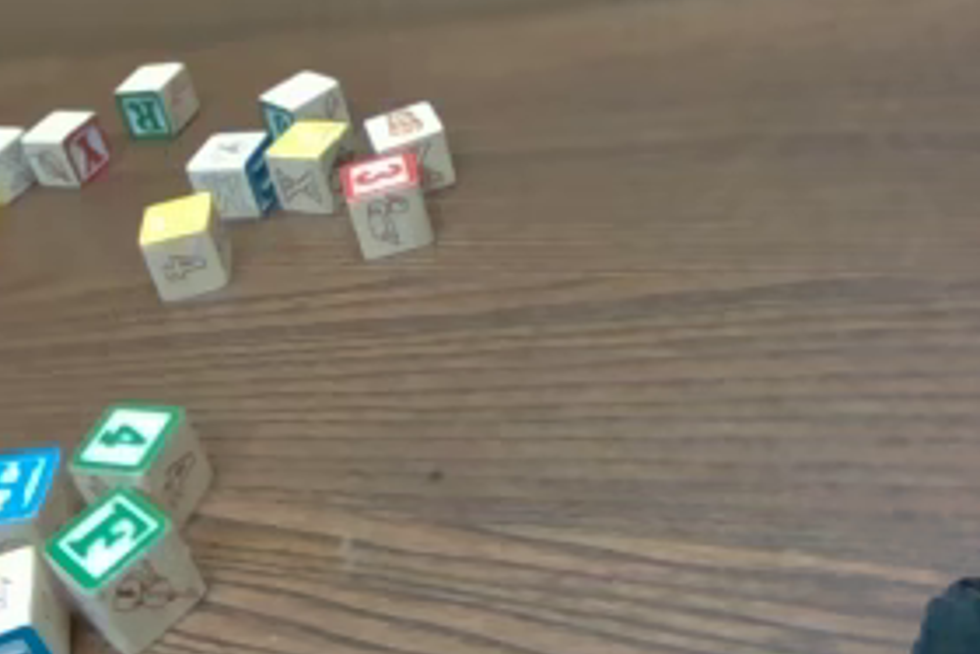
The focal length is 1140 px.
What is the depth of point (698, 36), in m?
0.56
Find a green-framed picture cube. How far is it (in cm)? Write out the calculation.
Position in the image: (145, 445)
Endpoints: (84, 440), (210, 473)
Span in pixels = √((210 - 84)² + (473 - 440)²) = 130 px
Actual span ≈ 4.2 cm
Distance from the camera = focal length × actual span / span in pixels = 1140 × 4.2 / 130 = 36.8 cm
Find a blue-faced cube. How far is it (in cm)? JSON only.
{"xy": [5, 620], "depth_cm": 30.8}
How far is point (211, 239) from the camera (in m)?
0.47
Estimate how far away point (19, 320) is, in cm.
49.8
